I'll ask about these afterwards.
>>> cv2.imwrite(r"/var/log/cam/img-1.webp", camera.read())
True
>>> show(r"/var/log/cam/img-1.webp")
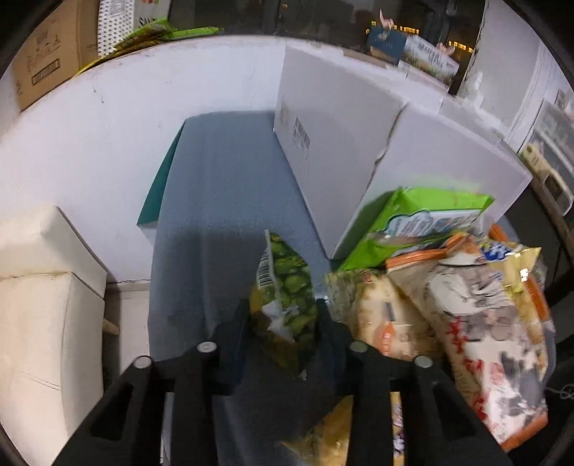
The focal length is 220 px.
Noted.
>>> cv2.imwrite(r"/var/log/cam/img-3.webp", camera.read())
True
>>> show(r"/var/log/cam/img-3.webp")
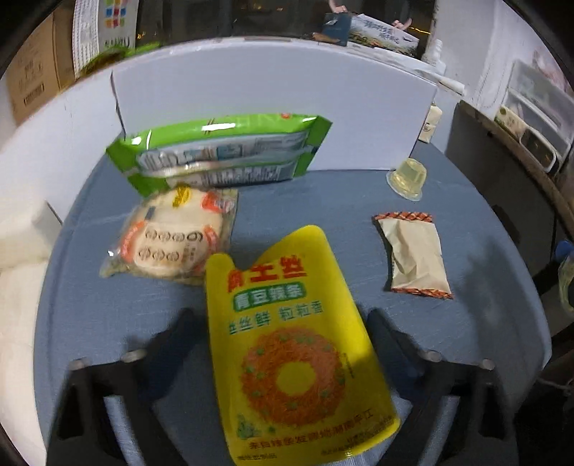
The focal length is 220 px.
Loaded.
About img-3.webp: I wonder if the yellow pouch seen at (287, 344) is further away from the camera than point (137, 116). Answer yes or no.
No
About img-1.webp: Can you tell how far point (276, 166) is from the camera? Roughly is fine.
21 cm
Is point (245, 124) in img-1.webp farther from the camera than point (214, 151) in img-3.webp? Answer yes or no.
Yes
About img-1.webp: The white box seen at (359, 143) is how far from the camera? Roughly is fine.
9 cm
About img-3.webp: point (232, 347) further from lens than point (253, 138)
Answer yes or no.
No
